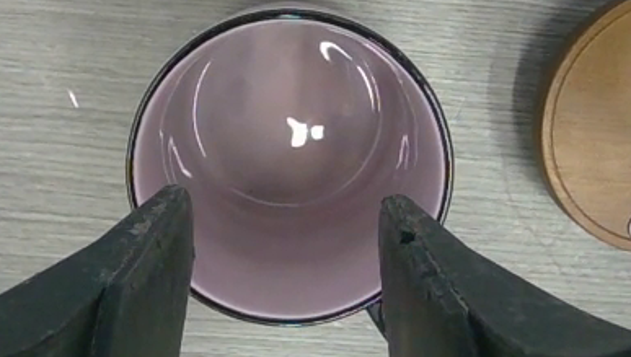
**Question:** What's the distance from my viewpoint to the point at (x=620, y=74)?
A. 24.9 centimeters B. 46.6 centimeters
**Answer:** A. 24.9 centimeters

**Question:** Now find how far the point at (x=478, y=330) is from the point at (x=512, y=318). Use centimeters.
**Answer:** 0.7 centimeters

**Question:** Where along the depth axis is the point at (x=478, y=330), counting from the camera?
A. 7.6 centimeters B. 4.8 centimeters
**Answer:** A. 7.6 centimeters

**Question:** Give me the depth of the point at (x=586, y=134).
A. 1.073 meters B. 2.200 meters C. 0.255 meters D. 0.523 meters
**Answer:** C. 0.255 meters

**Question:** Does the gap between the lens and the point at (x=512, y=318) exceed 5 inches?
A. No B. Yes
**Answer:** A. No

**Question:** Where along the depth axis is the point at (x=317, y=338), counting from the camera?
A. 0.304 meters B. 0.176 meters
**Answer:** A. 0.304 meters

